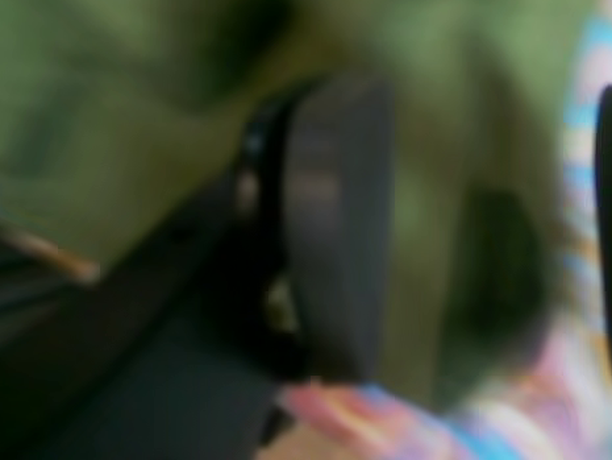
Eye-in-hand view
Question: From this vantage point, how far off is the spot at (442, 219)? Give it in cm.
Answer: I'd estimate 19.6 cm.

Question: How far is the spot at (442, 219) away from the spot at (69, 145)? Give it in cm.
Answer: Around 12.0 cm.

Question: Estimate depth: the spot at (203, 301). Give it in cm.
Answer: It's roughly 8.4 cm from the lens.

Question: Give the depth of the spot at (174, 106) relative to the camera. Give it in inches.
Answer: Its depth is about 9.0 in.

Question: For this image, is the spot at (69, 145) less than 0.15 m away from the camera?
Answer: Nope.

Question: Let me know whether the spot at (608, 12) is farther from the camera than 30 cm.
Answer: Nope.

